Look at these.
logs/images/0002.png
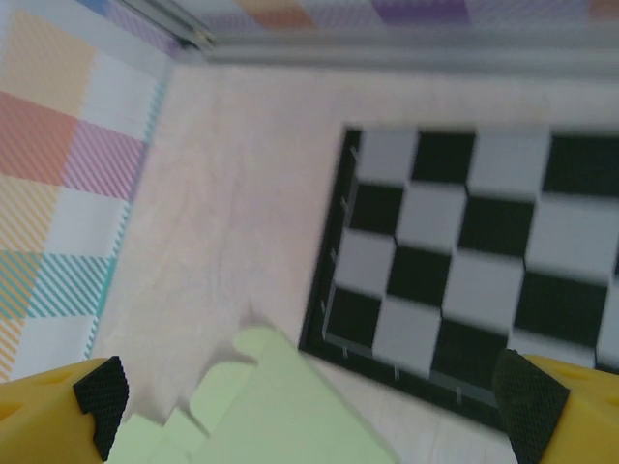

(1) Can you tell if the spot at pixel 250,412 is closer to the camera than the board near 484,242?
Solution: Nope
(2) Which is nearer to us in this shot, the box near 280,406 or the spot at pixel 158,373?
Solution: box near 280,406
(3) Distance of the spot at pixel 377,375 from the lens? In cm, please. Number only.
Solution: 26.3
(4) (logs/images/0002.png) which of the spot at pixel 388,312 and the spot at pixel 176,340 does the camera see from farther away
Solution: spot at pixel 176,340
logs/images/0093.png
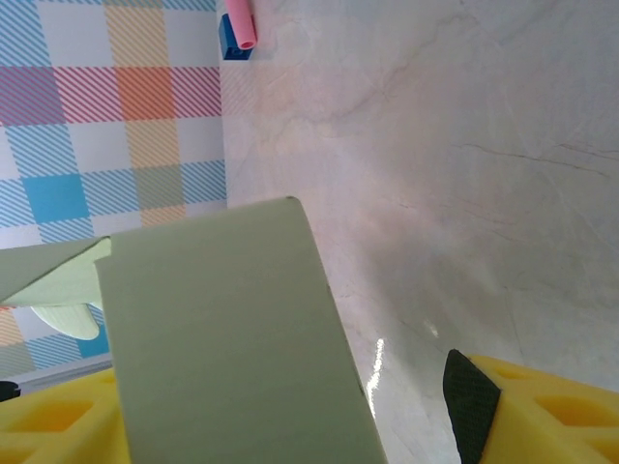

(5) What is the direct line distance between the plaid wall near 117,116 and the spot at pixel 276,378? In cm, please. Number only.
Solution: 70.5
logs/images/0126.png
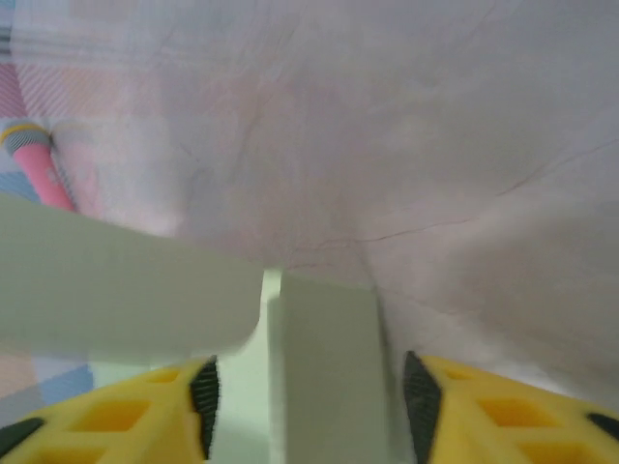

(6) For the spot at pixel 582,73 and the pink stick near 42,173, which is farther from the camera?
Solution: pink stick near 42,173
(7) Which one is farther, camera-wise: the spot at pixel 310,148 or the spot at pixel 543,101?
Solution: spot at pixel 310,148
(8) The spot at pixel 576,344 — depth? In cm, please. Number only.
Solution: 8.4
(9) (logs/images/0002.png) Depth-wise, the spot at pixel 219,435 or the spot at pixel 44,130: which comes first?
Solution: spot at pixel 219,435
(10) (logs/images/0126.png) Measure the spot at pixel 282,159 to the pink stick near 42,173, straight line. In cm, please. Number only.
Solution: 42.3
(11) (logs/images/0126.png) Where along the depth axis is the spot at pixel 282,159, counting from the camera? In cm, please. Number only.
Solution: 14.7
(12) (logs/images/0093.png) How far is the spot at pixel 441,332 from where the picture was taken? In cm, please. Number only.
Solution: 22.2
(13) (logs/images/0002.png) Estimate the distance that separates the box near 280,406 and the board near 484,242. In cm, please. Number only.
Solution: 23.0
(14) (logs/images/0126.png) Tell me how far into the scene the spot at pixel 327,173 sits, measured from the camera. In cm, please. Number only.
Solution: 13.1
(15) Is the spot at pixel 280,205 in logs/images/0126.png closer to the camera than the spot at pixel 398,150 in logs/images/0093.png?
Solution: Yep
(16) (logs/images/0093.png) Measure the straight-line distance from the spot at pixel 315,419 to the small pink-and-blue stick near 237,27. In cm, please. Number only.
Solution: 45.7
